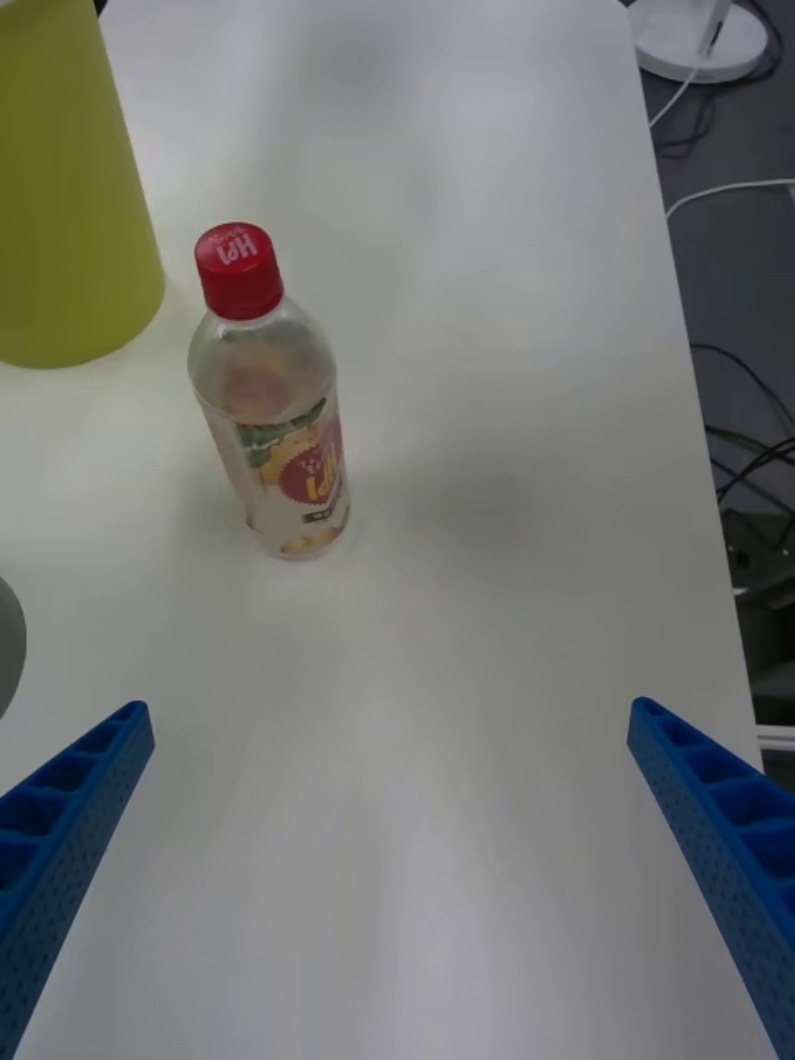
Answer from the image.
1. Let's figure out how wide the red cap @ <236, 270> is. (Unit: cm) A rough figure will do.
To grasp the red cap @ <236, 270>, the gripper must open about 3 centimetres.
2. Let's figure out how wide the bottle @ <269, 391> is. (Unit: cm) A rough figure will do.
To grasp the bottle @ <269, 391>, the gripper must open about 6 centimetres.
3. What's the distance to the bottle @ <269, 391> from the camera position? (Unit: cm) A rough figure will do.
The z-distance from the camera to the bottle @ <269, 391> is 28 centimetres.
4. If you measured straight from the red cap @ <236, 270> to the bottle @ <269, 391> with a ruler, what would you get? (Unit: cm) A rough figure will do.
Between the red cap @ <236, 270> and the bottle @ <269, 391>, the distance is 5 centimetres.
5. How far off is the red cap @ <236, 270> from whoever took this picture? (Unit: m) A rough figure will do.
In camera coordinates, the red cap @ <236, 270> has a depth of 0.24 metres.
